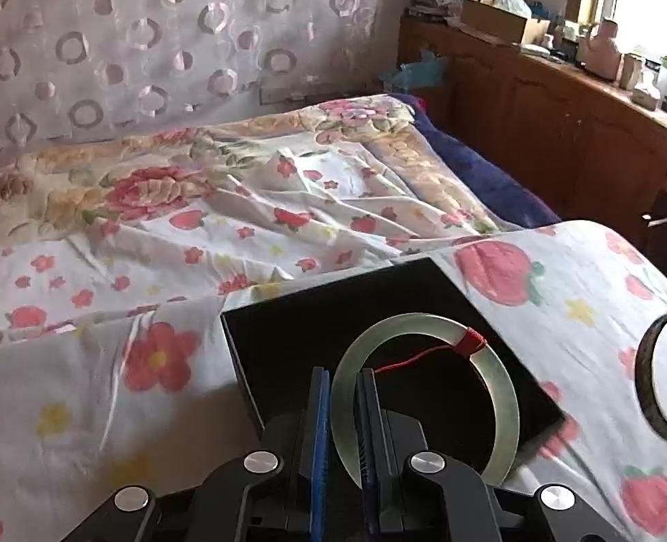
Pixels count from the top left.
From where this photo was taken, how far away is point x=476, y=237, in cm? I'd say 68.7 cm.
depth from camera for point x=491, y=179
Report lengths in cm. Depth: 101.0 cm.
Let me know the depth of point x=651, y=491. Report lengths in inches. Maybe 7.0 in.
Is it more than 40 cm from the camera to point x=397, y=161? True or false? true
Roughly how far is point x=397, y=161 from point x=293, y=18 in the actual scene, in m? Roughly 1.163 m.
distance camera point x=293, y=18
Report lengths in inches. Looks like 66.4 in.
